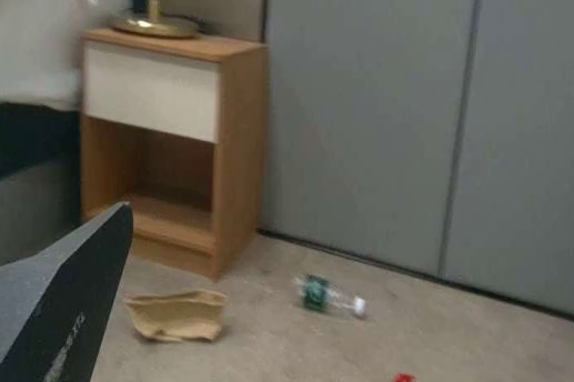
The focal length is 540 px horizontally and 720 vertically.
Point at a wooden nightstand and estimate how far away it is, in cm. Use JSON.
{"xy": [172, 107], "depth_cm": 133.6}
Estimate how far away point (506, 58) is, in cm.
129.2
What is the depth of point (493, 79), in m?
1.319
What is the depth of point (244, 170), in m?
1.507
